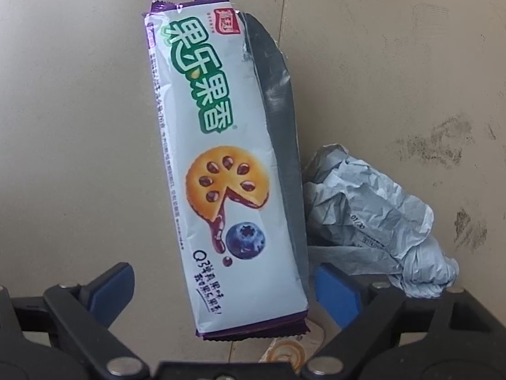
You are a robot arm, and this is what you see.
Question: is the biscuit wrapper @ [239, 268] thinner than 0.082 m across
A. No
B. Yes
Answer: B

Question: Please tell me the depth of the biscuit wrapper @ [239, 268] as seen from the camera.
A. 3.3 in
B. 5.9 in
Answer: B

